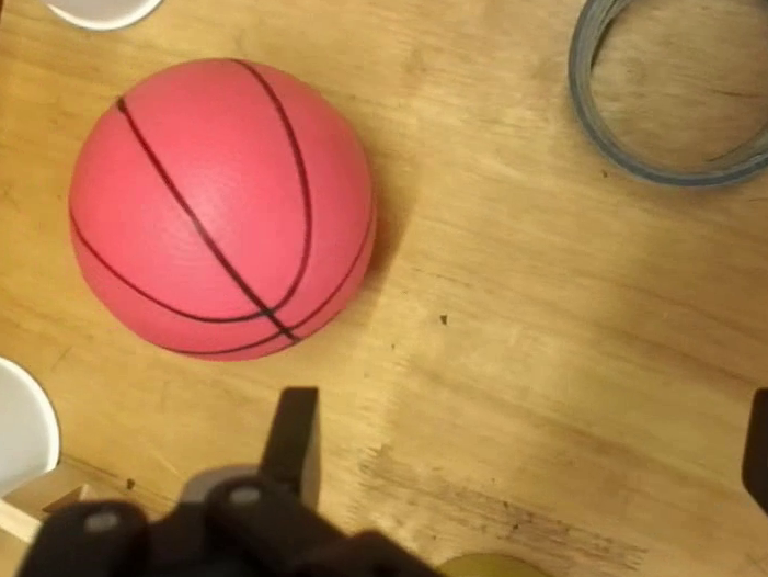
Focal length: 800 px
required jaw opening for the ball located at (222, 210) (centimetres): 11
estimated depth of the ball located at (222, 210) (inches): 11
